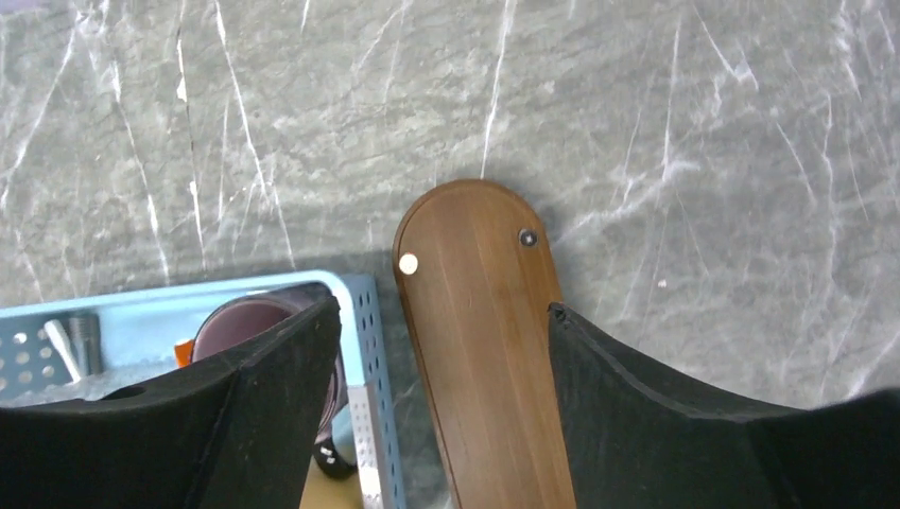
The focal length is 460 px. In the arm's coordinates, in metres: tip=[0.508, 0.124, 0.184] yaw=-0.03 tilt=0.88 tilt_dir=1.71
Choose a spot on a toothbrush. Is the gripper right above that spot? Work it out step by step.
Toothbrush: pixel (54, 329)
Going straight down, the gripper lands at: (495, 280)
Error right in the image ~ -0.339 m
Error up in the image ~ -0.042 m
Image right, in the arm's axes = (cos(yaw), sin(yaw)) = (cos(-0.03), sin(-0.03)) = (1.000, -0.030)
Image up, in the arm's axes = (-sin(yaw), cos(yaw)) = (0.030, 1.000)
Move = error right * image right + error up * image up = -0.339 * (1.000, -0.030) + (-0.042) * (0.030, 1.000) = (-0.340, -0.032) m
Goal = tip + move = (0.508, 0.124) + (-0.340, -0.032) = (0.168, 0.092) m
Length of the move = sqrt((-0.340)**2 + (-0.032)**2) = 0.342 m
Lined up (within 0.02 m)? 0.342 >= 0.02, so no
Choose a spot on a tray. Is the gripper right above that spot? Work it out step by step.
Tray: pixel (154, 317)
Going straight down, the gripper lands at: (495, 280)
Error right in the image ~ -0.274 m
Error up in the image ~ -0.035 m
Image right, in the arm's axes = (cos(yaw), sin(yaw)) = (cos(-0.03), sin(-0.03)) = (1.000, -0.030)
Image up, in the arm's axes = (-sin(yaw), cos(yaw)) = (0.030, 1.000)
Move = error right * image right + error up * image up = -0.274 * (1.000, -0.030) + (-0.035) * (0.030, 1.000) = (-0.275, -0.027) m
Goal = tip + move = (0.508, 0.124) + (-0.275, -0.027) = (0.233, 0.097) m
Length of the move = sqrt((-0.275)**2 + (-0.027)**2) = 0.276 m
Lined up (within 0.02 m)? 0.276 >= 0.02, so no
